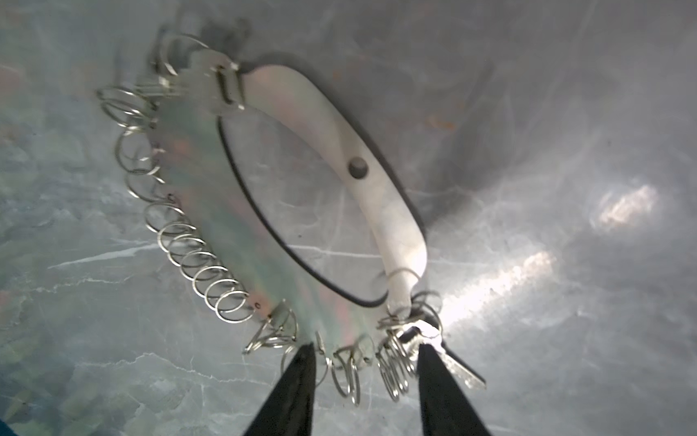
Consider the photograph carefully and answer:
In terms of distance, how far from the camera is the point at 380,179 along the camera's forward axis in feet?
0.38

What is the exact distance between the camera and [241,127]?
0.13 metres

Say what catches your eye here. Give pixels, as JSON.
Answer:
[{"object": "keyring", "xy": [250, 227]}]

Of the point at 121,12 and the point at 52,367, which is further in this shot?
the point at 52,367

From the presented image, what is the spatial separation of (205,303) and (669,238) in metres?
0.24

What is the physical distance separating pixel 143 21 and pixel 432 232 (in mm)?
158

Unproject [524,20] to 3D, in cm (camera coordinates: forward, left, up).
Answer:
(8.0, -5.5, 5.8)

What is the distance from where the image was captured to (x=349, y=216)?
0.13m

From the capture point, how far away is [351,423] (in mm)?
66

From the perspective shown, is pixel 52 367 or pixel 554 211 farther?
pixel 52 367

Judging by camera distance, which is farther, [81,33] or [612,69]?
[81,33]

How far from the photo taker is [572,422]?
0.13m

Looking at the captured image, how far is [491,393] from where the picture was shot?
0.14 metres

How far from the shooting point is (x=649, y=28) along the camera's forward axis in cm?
7.0

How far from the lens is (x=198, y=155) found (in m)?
0.14

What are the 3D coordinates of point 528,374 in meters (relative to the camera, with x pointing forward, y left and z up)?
(0.131, -0.086, -0.070)

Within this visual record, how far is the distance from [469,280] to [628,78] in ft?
0.28

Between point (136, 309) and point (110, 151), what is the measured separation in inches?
4.84
